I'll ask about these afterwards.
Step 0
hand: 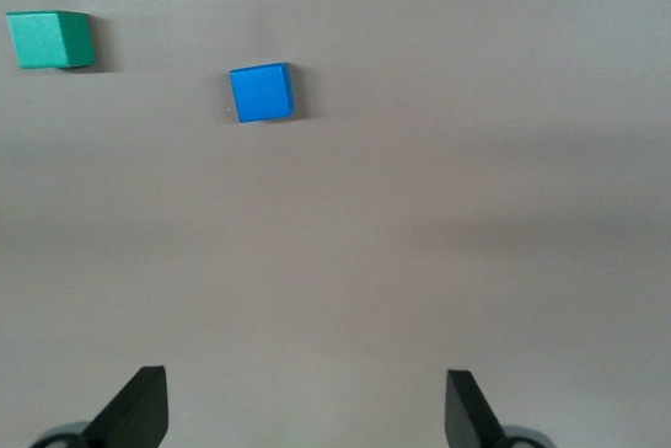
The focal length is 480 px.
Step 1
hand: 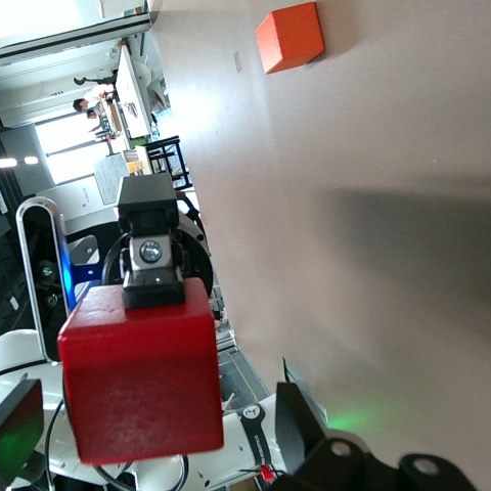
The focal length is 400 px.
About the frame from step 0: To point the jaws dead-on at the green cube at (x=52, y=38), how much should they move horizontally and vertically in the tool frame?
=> 25.6 cm left; 18.3 cm up
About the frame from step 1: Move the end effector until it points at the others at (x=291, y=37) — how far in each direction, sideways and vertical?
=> 11.5 cm right; 24.2 cm up
